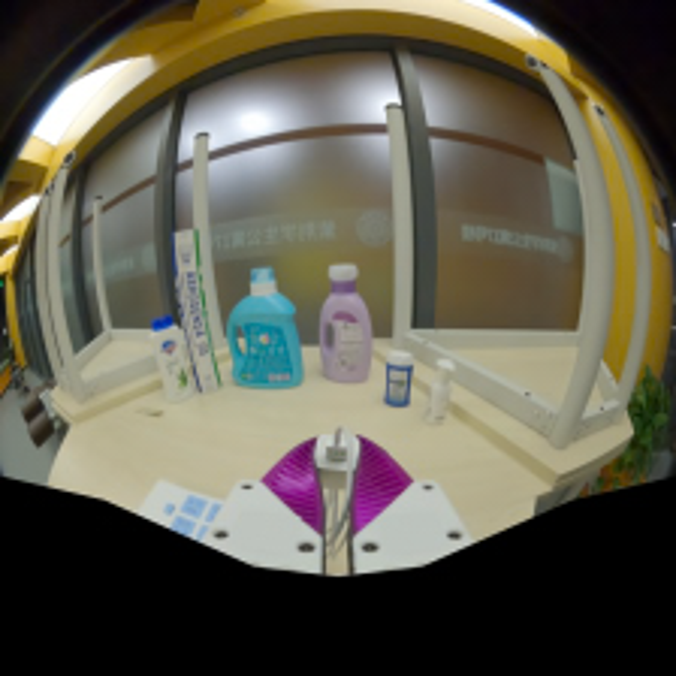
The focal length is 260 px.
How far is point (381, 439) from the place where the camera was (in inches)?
17.13

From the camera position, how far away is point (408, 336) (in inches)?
28.00

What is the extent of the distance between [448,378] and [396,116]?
0.705 meters

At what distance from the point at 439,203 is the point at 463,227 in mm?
116

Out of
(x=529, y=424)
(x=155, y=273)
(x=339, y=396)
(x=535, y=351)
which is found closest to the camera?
(x=529, y=424)

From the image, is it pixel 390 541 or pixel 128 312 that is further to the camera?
pixel 128 312

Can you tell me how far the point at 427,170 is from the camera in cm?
66.4

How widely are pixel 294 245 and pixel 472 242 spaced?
61.8cm

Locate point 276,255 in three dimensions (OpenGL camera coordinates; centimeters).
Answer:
(-21.9, 28.9, -88.1)

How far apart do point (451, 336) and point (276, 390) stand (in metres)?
0.509

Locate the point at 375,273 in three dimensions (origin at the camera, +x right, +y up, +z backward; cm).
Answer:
(12.6, 21.7, -87.1)

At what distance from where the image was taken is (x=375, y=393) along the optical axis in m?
0.577

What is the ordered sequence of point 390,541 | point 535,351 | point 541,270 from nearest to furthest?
point 390,541 < point 535,351 < point 541,270

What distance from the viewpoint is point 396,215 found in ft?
2.089

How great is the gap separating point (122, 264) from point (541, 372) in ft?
5.775

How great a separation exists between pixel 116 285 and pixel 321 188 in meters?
1.155

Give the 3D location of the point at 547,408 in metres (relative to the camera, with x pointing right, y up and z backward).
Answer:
(0.358, -0.123, -0.329)

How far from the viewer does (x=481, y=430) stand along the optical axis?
1.345 ft

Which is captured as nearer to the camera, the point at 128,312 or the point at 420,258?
the point at 420,258

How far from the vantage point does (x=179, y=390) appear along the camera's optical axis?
0.539 meters

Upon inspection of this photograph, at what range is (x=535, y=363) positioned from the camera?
62.0 cm

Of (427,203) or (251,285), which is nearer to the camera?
(251,285)

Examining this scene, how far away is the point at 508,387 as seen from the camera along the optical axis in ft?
1.358
